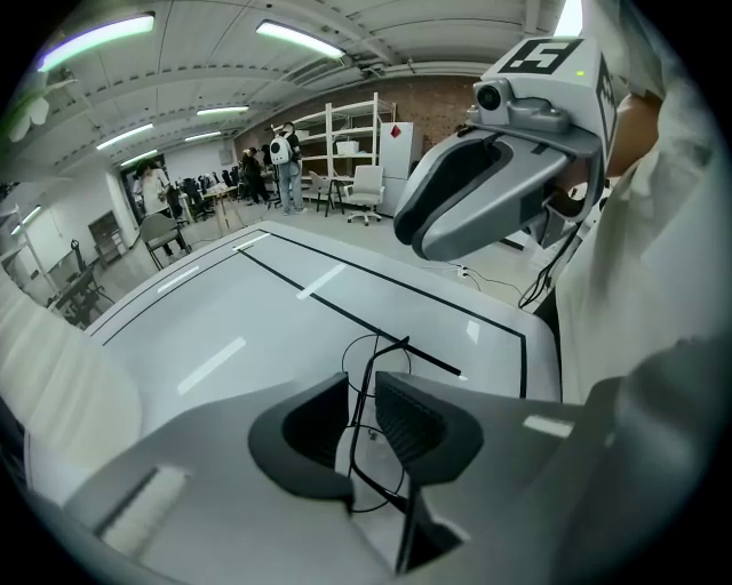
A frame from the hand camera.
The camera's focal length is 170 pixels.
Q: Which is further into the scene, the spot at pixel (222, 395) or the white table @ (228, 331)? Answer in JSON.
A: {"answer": "white table @ (228, 331)"}
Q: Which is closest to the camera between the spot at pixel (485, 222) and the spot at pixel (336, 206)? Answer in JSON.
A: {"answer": "spot at pixel (485, 222)"}
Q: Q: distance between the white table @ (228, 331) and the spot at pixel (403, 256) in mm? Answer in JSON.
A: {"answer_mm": 1942}
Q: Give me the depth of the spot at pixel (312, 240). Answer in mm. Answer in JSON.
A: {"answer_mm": 297}
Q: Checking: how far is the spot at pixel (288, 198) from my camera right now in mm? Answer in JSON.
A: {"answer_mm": 2896}
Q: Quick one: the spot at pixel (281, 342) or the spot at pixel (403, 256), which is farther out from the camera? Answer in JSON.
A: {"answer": "spot at pixel (403, 256)"}
